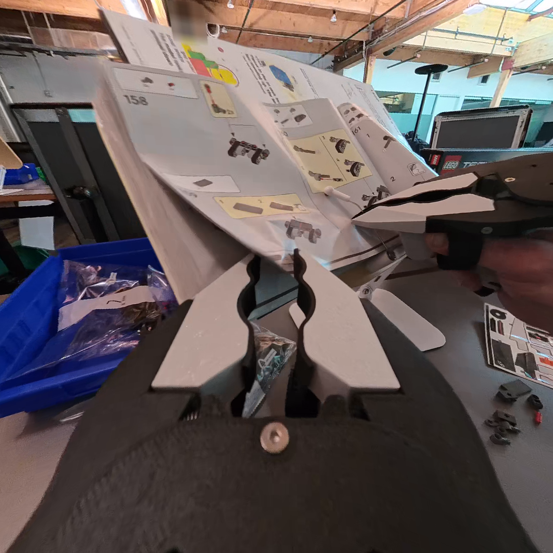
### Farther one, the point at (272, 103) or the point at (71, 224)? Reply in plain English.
I'd go with the point at (71, 224).

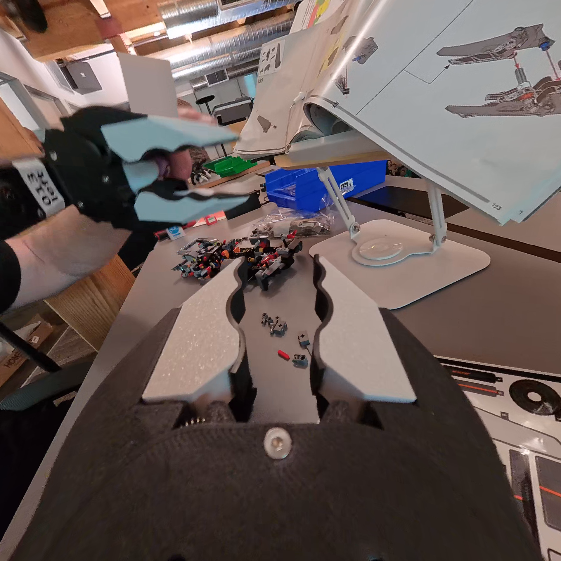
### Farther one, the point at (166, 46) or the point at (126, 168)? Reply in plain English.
I'd go with the point at (166, 46).

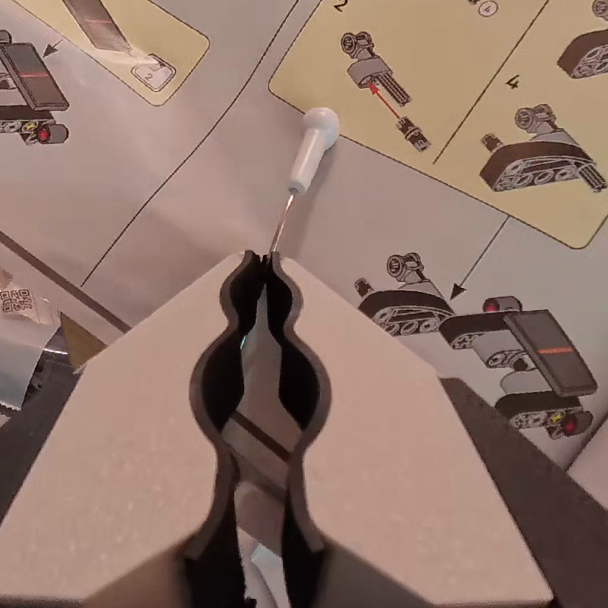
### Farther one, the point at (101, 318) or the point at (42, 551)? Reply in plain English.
I'd go with the point at (101, 318).

